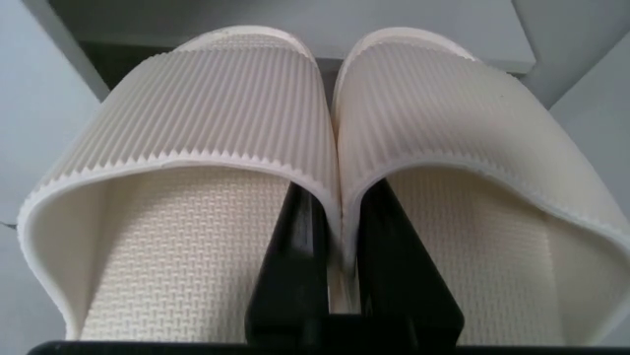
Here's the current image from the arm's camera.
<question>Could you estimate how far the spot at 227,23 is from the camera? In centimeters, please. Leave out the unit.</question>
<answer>23.0</answer>
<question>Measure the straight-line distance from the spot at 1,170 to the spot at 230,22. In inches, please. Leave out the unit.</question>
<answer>8.0</answer>
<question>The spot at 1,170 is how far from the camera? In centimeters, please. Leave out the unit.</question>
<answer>23.7</answer>
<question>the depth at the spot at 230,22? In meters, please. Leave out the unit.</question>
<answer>0.230</answer>
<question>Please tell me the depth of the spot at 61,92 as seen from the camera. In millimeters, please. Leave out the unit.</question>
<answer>166</answer>
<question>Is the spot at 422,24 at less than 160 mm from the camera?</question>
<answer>No.</answer>
